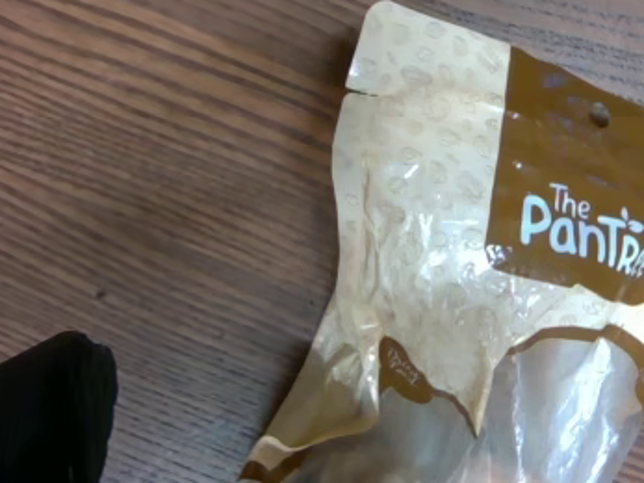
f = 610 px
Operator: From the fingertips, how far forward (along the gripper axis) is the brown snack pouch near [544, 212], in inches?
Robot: Approximately 2.6 in.
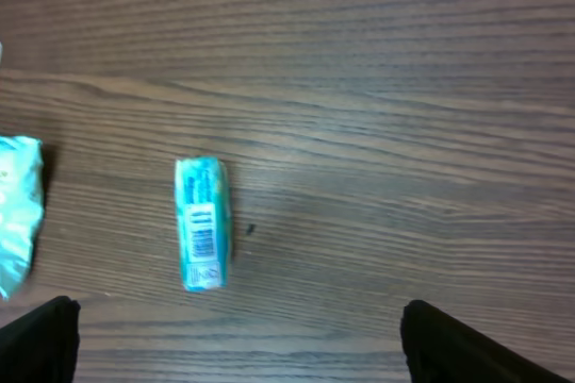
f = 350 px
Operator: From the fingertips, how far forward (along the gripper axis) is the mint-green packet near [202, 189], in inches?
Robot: Approximately 4.1 in.
